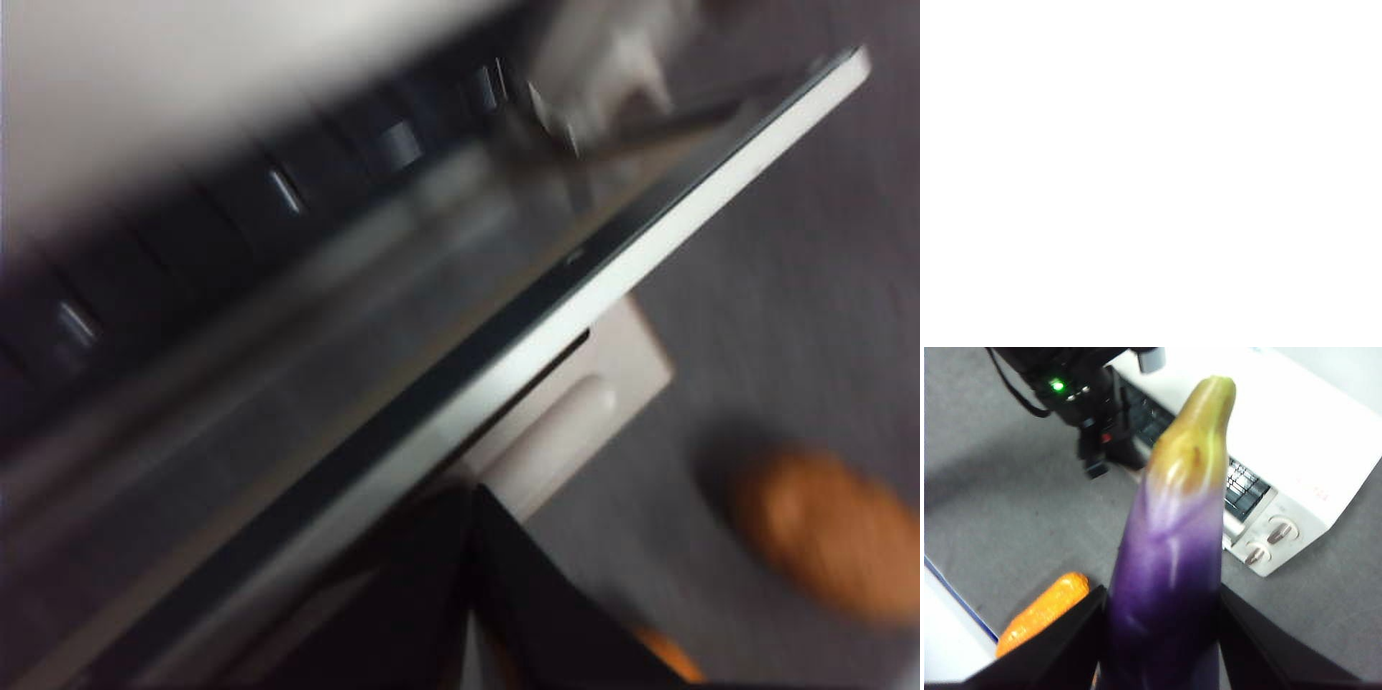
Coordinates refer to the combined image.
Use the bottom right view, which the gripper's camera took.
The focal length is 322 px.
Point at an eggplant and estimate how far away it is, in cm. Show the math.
Location: (1174, 548)
Edges: (1124, 531), (1222, 536)
Span in the image = √((1222 − 1124)² + (536 − 531)²) = 98 px
True span ≈ 2.9 cm
Distance from the camera = focal length × true span ÷ span in the image = 322 × 2.9 ÷ 98 = 9.5 cm
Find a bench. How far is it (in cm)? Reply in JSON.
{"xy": [1010, 490], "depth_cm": 52.6}
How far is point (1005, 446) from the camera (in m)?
0.566
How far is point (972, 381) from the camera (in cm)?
62.8
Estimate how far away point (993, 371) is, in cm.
64.8
